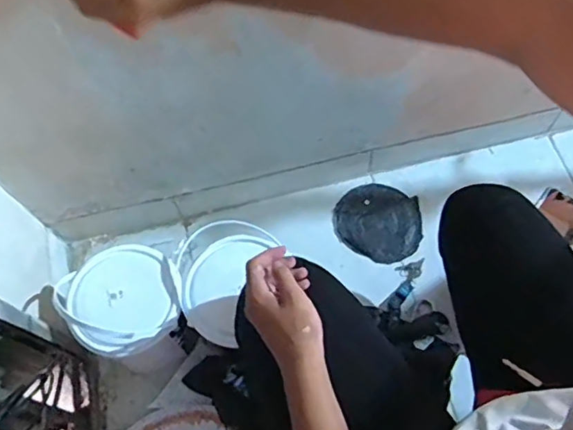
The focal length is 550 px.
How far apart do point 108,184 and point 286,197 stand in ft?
1.194

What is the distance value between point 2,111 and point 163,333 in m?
0.386

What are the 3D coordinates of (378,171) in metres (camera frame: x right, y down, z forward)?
(0.191, -0.090, 1.130)

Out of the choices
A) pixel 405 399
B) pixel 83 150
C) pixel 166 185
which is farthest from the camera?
pixel 166 185

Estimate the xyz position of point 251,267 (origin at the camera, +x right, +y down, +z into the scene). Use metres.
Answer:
(-0.041, 0.061, 0.648)

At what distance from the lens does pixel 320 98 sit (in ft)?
3.118

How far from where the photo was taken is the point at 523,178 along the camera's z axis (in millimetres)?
1081

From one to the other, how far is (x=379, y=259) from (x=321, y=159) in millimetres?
224

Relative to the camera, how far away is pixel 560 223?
3.393ft

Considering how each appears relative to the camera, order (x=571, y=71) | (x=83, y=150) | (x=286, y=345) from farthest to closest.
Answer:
1. (x=83, y=150)
2. (x=286, y=345)
3. (x=571, y=71)

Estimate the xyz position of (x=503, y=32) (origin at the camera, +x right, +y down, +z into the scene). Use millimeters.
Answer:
(146, -122, 364)

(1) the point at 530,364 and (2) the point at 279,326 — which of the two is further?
(1) the point at 530,364

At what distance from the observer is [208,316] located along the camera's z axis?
2.736ft

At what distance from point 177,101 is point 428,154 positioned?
0.516 meters

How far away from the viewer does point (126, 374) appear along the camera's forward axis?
98.6 cm

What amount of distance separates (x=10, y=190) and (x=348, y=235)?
0.604 m

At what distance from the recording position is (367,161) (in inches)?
43.80

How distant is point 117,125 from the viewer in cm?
83.7

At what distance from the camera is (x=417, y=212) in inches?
43.26

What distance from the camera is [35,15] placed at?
636mm

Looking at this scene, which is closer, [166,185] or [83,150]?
[83,150]

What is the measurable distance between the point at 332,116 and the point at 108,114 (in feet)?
1.262

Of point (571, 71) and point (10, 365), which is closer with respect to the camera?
point (571, 71)
